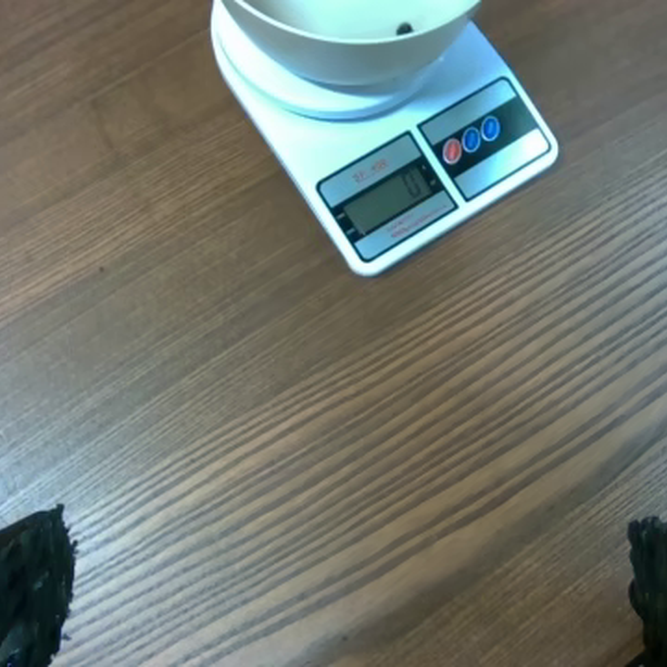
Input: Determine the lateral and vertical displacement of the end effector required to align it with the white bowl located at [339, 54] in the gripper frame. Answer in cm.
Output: The gripper should go 1.1 cm to the left and 6.6 cm up.
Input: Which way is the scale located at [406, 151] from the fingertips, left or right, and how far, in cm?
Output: 2.5 cm to the right.
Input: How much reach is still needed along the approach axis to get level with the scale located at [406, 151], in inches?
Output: 11.7 in along the approach axis.
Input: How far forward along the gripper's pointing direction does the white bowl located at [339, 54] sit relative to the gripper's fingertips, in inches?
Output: 9.6 in ahead.
